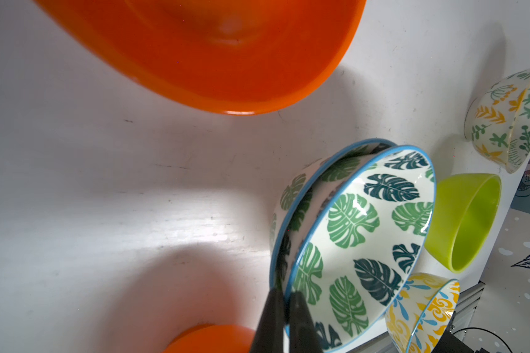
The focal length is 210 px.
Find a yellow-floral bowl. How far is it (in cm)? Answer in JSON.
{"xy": [420, 312], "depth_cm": 23.2}
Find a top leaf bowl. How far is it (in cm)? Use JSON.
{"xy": [360, 249], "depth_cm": 16.8}
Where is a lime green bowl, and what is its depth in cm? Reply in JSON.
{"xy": [467, 195], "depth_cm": 20.7}
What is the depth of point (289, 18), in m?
0.10
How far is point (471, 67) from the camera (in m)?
0.25
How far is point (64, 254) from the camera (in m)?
0.10
